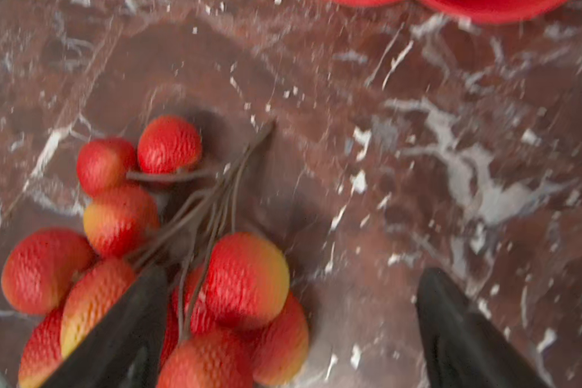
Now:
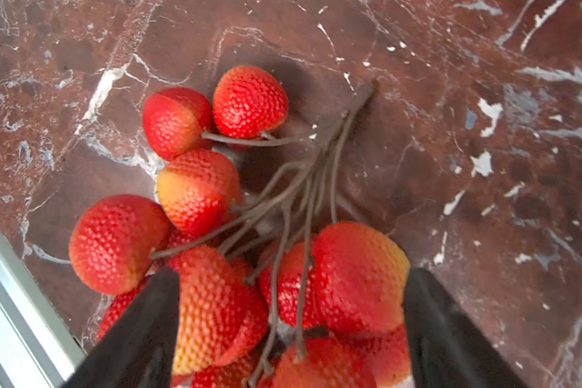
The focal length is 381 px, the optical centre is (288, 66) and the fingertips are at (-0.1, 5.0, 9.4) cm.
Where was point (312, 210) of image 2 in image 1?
[216, 230]
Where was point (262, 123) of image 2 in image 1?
[175, 160]
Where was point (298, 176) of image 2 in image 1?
[202, 201]
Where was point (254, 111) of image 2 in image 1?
[168, 150]
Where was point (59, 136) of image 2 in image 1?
[7, 194]
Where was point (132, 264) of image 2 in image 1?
[54, 283]
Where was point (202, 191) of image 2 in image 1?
[117, 216]
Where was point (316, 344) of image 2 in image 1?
[202, 332]
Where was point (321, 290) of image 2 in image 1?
[212, 291]
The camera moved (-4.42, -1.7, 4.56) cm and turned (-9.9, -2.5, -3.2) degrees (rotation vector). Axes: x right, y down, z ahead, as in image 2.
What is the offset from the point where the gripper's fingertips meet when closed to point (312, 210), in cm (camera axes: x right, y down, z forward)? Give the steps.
In image 1: (216, 230)
Lens distortion: small
With the camera's turn undone = (216, 230) rotated by (9.9, 2.5, 3.2) degrees = (230, 152)
Shift in x = 230 - 312 = -82 px
Pixels from centre = 230 - 288 = -58 px
Depth = (focal length * move right - pixels from centre * move ahead) / shift = (381 * (-4.42) - (-58) * 4.56) / (-82) = (-1684.02 - (-264.48)) / (-82) = -1419.54 / (-82) = 17.3 cm
Right of the camera: about 1.1 cm
Down from the camera: about 6.1 cm
Offset = (right, down, depth) - fingertips = (1.1, 6.1, 17.3) - (-0.1, 5.0, 9.4) = (1.2, 1.1, 7.9) cm
Would the fingertips close on that exact spot? no
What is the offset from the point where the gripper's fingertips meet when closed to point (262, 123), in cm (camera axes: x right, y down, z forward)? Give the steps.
In image 1: (175, 160)
Lens distortion: small
With the camera's turn undone = (175, 160) rotated by (9.9, 2.5, 3.2) degrees = (192, 86)
Shift in x = 192 - 262 = -70 px
Pixels from centre = 192 - 288 = -96 px
Depth = (focal length * move right - pixels from centre * move ahead) / shift = (381 * (-4.42) - (-96) * 4.56) / (-70) = (-1684.02 - (-437.76)) / (-70) = -1246.26 / (-70) = 17.8 cm
Right of the camera = (x - centre x) * depth / focal length = (262 - 288) * 17.8 / 381 = -1.2 cm
Down from the camera = (y - centre y) * depth / focal length = (123 - 66) * 17.8 / 381 = 2.7 cm
Offset = (right, down, depth) - fingertips = (-1.2, 2.7, 17.8) - (-0.1, 5.0, 9.4) = (-1.1, -2.3, 8.4) cm
Would the fingertips close on that exact spot? no
